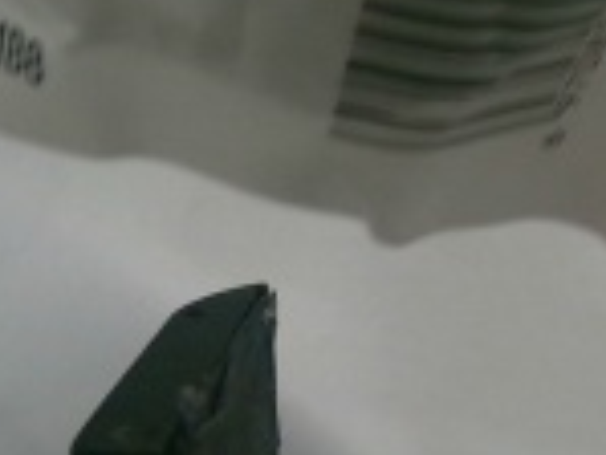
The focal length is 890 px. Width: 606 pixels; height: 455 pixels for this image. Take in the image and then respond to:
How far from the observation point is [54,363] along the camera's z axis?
162mm

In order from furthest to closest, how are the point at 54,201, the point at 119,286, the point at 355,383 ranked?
1. the point at 54,201
2. the point at 119,286
3. the point at 355,383

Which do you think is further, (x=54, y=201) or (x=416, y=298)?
(x=54, y=201)

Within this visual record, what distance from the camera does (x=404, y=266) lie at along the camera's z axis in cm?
17.5

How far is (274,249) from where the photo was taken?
181 millimetres

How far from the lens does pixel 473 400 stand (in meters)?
0.150

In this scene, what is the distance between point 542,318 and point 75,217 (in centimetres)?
9.8

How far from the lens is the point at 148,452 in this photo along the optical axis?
7.0 cm

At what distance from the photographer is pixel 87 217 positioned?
19.2 cm

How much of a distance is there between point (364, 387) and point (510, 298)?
1.38 inches

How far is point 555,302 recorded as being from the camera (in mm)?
165

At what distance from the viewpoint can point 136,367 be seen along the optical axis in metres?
0.085

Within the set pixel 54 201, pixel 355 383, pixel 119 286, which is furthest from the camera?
pixel 54 201

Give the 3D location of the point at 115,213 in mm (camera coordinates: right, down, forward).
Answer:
(-38, -3, 192)

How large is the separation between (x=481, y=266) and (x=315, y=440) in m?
0.052

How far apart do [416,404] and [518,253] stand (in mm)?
44

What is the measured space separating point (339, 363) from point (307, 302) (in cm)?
1.6

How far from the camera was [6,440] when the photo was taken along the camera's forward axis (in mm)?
151

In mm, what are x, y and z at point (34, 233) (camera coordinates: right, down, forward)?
(-53, 2, 189)

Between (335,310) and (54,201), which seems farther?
(54,201)

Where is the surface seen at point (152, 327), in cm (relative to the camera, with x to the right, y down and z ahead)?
(-2.7, 1.9, 16.7)

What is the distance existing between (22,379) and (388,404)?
0.063m
